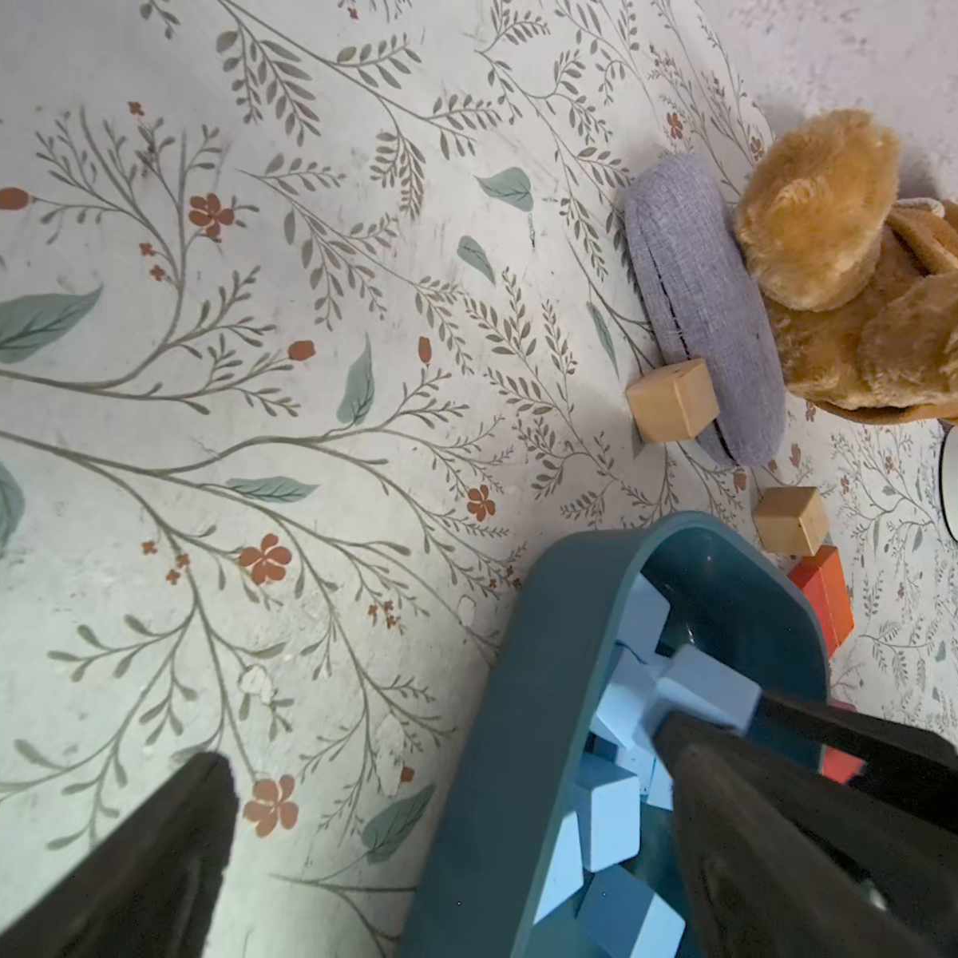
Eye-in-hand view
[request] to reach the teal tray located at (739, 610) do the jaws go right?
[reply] Yes
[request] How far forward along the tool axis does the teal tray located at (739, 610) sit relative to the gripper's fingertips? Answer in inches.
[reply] 5.6 in
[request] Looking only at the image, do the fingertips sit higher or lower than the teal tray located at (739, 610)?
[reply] Lower
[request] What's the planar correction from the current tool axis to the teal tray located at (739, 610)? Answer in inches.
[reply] 5.2 in right, then 3.3 in down
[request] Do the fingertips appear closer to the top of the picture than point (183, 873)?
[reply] Yes
